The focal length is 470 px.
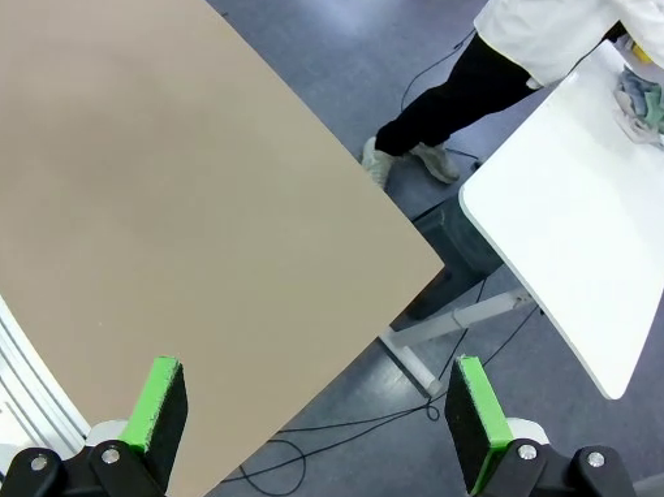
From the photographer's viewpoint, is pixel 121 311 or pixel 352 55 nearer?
pixel 121 311

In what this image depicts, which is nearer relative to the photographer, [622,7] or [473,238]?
[622,7]

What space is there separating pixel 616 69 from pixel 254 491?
74.09 inches

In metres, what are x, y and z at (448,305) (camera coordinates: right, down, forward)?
(0.465, 0.224, 1.840)

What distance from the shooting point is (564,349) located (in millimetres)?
1986

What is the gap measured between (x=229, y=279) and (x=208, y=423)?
0.210m

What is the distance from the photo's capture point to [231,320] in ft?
2.152

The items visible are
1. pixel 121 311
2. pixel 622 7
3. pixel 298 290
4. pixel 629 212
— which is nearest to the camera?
pixel 121 311

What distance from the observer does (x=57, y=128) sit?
0.654 metres

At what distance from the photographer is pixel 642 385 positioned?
6.977 feet

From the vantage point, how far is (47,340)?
1.819 ft

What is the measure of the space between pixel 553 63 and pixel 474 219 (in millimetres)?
617

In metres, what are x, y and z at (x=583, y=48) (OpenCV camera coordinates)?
(0.690, -0.536, 1.077)

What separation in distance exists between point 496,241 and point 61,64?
2.860 ft

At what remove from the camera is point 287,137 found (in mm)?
793

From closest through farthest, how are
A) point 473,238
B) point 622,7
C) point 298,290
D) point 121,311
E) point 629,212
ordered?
point 121,311, point 298,290, point 622,7, point 629,212, point 473,238

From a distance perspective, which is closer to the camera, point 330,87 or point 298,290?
point 298,290

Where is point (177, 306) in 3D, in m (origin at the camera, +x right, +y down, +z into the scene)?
(-0.216, 0.082, 0.636)

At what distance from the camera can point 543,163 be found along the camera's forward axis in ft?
3.335

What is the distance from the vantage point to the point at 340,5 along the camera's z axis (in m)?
2.249

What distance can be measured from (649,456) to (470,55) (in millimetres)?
2284

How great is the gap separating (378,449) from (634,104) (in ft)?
4.701

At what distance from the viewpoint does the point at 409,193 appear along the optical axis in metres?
1.968
